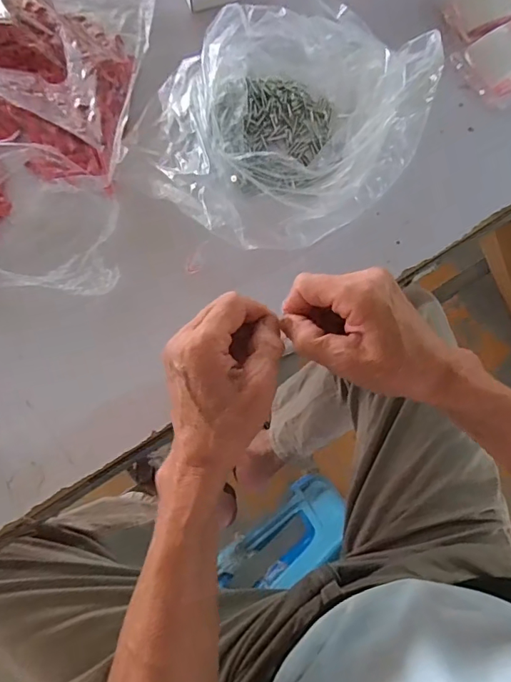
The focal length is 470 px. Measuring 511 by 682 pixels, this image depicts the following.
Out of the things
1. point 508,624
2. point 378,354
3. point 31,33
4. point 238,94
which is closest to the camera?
point 378,354

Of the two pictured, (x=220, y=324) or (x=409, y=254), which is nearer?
(x=220, y=324)

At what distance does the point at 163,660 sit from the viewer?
11.45 inches

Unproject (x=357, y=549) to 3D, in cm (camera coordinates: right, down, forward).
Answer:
(11.7, 24.0, 53.5)

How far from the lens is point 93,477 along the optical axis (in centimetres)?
38.5

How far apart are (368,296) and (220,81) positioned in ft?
0.805

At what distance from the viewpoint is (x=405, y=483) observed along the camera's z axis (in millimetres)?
519

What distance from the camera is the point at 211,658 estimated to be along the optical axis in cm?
31.4

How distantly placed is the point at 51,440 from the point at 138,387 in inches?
3.15

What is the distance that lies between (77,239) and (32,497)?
22.5 centimetres

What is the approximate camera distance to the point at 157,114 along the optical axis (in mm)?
469

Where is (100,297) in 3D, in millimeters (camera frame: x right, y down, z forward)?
(-133, -37, 416)

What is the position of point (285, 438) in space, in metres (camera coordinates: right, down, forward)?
(0.051, 0.164, 0.789)

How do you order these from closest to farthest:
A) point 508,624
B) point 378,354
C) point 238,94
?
1. point 378,354
2. point 508,624
3. point 238,94

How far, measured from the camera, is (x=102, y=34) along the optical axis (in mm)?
495

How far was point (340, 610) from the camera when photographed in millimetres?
381

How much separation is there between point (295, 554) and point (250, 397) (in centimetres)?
44.5

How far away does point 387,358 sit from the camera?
0.303m

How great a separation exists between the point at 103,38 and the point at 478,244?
922 millimetres

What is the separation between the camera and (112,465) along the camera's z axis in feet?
1.269

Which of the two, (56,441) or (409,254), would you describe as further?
(409,254)

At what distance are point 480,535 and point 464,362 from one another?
0.275 meters

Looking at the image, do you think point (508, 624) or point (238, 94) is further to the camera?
point (238, 94)
